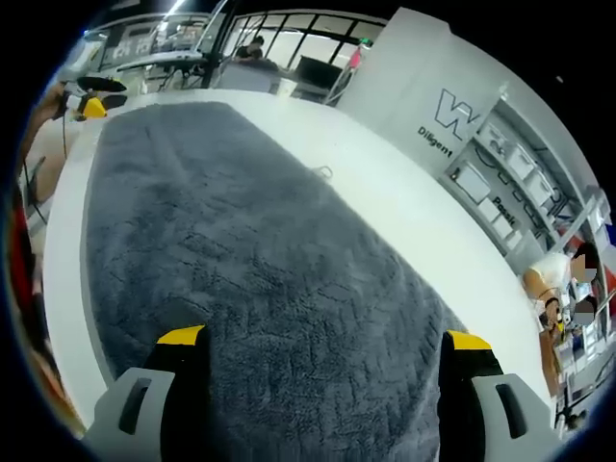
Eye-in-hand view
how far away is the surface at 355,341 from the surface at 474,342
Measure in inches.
4 inches.
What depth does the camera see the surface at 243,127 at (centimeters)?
33 centimeters.
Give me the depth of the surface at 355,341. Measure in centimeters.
15 centimeters.
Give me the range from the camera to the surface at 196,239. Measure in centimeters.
15 centimeters.
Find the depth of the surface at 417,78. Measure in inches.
68 inches.
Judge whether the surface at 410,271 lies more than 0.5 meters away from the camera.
No.
